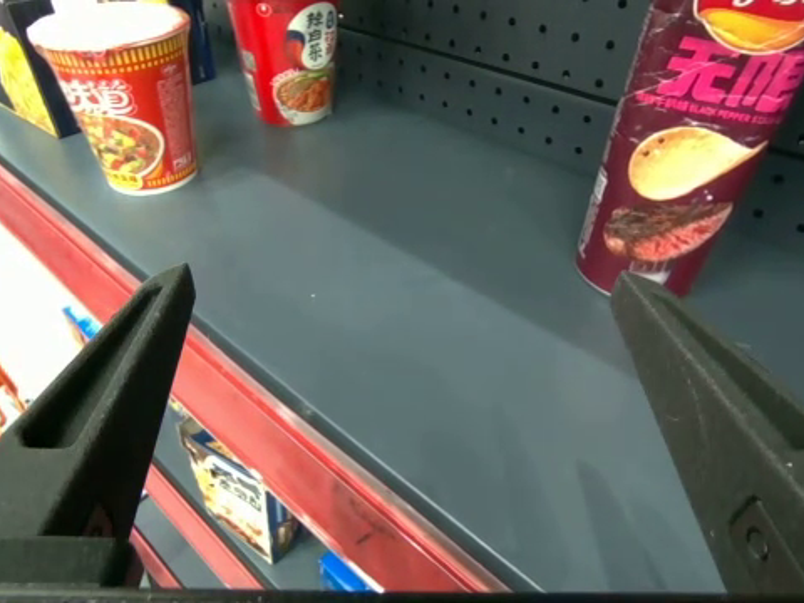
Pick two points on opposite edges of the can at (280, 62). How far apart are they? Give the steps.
Actual span ~ 7.2 cm
Edges: (242, 62), (332, 62)
Span in the image = 332 - 242 = 90 px
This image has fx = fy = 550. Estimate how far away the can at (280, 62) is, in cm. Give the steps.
Distance from the camera = focal length * actual span / span in the image = 550 * 7.2 / 90 = 44.0 cm
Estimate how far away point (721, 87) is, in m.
0.228
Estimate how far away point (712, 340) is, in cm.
9.7
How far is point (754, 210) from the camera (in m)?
0.345
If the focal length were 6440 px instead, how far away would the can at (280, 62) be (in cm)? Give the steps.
Distance from the camera = focal length * actual span / span in the image = 6440 * 7.2 / 90 = 515.2 cm
